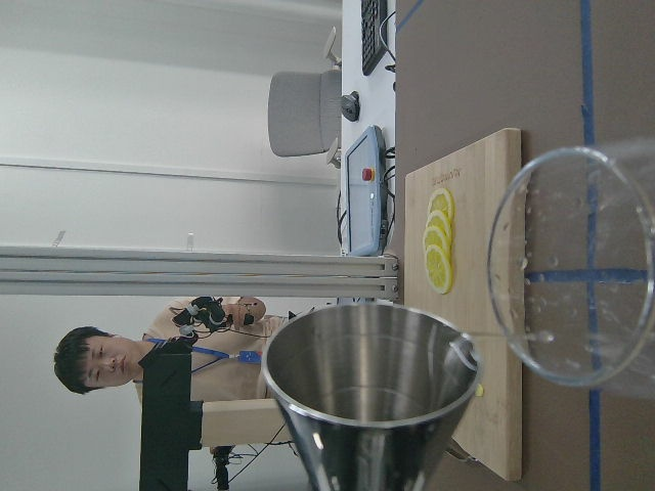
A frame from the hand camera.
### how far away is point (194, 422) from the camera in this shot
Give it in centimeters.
About 124 centimetres

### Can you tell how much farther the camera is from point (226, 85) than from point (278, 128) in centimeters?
About 43 centimetres

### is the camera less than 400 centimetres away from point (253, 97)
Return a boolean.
True

